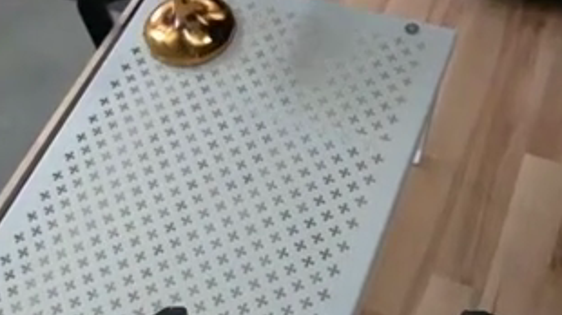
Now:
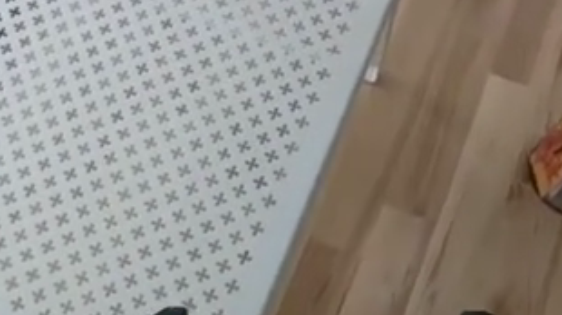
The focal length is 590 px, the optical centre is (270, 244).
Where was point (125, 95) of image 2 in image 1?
[205, 180]
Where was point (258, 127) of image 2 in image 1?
[322, 206]
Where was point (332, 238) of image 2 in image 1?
[384, 307]
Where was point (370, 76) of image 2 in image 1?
[416, 159]
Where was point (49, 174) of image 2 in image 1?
[140, 250]
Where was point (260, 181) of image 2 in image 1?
[325, 253]
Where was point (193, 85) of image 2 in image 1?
[263, 171]
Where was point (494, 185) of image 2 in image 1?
[536, 255]
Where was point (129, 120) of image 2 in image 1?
[208, 202]
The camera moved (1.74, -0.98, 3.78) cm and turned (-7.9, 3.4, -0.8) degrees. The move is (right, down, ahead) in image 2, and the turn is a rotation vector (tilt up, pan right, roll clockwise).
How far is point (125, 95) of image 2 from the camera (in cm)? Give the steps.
In image 1: (205, 180)
Lens distortion: small
Corrected for the turn = (205, 180) rotated by (7.9, -3.4, 0.8) degrees = (169, 94)
Disparity in x = 169 - 125 = 44 px
Pixels from centre = 169 - 270 = -101 px
Depth = (focal length * move right - pixels from centre * move ahead) / disparity = (590 * 1.74 - (-101) * 3.78) / 44 = (1026.6 - (-381.78)) / 44 = 1408.38 / 44 = 32.0 cm
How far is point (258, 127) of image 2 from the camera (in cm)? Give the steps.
In image 1: (322, 206)
Lens distortion: small
Corrected for the turn = (322, 206) rotated by (7.9, -3.4, 0.8) degrees = (289, 124)
Disparity in x = 289 - 258 = 31 px
Pixels from centre = 289 - 270 = 19 px
Depth = (focal length * move right - pixels from centre * move ahead) / disparity = (590 * 1.74 - 19 * 3.78) / 31 = (1026.6 - 71.82) / 31 = 954.78 / 31 = 30.8 cm
